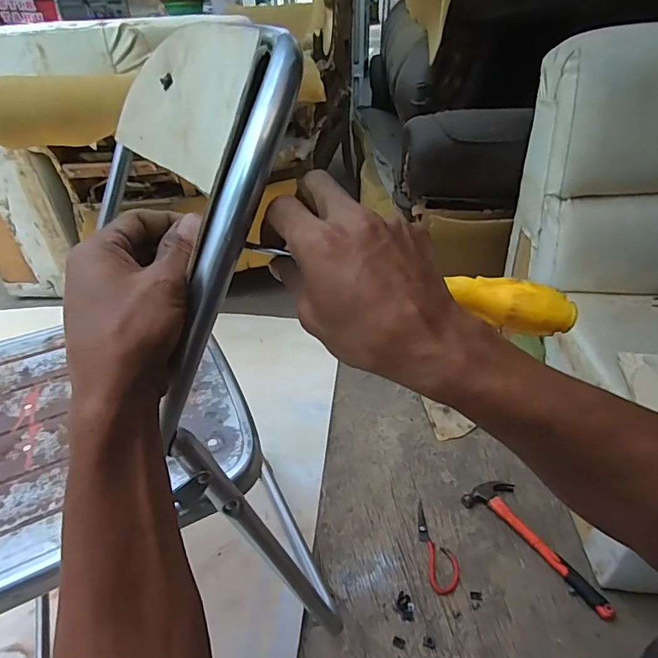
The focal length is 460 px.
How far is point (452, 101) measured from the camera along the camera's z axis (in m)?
1.12

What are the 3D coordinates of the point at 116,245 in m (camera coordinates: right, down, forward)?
(-0.126, -0.050, 0.271)

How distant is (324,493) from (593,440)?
0.72m

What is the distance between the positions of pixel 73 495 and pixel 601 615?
2.596 feet

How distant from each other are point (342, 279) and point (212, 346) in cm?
39.2

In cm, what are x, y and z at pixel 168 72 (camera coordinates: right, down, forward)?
(-18.0, -28.7, 51.3)

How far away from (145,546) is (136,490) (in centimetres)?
3.0

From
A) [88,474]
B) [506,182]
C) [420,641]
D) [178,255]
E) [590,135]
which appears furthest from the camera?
[506,182]

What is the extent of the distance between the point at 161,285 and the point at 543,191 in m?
0.87

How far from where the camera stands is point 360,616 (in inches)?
28.14

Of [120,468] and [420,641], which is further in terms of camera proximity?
[420,641]

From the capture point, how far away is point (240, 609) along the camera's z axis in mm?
717

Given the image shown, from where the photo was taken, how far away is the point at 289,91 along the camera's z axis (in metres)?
0.28

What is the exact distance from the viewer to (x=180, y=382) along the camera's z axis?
0.31 metres

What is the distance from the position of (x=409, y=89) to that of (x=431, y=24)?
13.9 cm

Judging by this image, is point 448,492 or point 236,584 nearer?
point 236,584

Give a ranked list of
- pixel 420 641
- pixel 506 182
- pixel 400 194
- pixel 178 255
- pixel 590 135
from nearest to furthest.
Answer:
pixel 178 255, pixel 420 641, pixel 590 135, pixel 506 182, pixel 400 194

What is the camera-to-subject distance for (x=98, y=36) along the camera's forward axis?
3.409 ft

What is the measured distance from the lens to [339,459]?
0.95 metres

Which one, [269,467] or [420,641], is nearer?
[420,641]

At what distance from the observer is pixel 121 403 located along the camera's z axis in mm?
240

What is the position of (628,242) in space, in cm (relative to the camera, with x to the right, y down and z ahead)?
(57.6, -16.7, 88.1)

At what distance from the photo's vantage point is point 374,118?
1.63 meters
